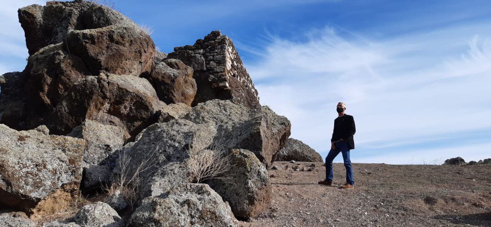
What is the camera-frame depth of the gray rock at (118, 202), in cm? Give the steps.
Edge pixels: (109, 195), (125, 208)
True size across the view ≈ 26.1 cm
Apparent size = √((125 - 109)² + (208 - 195)²) = 21 px
Focal length ≈ 400 px
Depth = focal length × true size / apparent size = 400 × 26.1 / 21 = 497.1 cm
